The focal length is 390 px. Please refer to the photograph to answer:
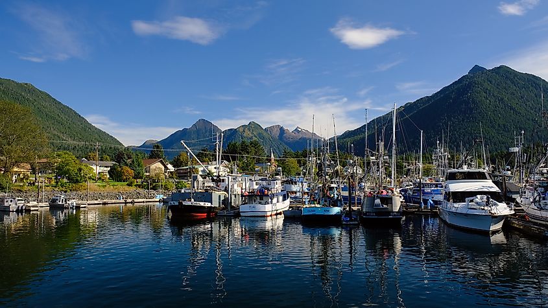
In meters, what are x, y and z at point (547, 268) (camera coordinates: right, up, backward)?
(19.28, -8.11, -27.47)

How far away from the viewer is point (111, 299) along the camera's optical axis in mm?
21578

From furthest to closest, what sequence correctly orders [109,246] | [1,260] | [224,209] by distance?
1. [224,209]
2. [109,246]
3. [1,260]

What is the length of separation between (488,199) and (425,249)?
1245 centimetres

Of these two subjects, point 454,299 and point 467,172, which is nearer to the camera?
point 454,299

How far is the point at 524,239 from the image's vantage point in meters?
39.0

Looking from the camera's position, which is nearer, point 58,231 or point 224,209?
point 58,231

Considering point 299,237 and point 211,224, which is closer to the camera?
point 299,237

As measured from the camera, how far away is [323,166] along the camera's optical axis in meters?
69.6

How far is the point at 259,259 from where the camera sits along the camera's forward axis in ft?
105

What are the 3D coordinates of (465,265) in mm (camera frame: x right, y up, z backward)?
(14317, -8347, -29109)

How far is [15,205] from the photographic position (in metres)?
75.9

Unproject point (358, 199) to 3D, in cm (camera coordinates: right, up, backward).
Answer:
(1617, -871, -7462)

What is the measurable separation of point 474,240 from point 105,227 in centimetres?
4533

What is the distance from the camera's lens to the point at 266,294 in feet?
73.9

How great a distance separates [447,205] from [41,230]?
5131 centimetres

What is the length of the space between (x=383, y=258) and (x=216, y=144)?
4841cm

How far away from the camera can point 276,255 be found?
33.7 meters

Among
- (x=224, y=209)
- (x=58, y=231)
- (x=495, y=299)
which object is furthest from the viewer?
(x=224, y=209)

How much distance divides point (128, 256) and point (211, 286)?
12697 mm

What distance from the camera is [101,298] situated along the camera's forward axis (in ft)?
71.6

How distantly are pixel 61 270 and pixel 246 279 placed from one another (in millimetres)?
13794

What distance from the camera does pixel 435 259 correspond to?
31359 mm
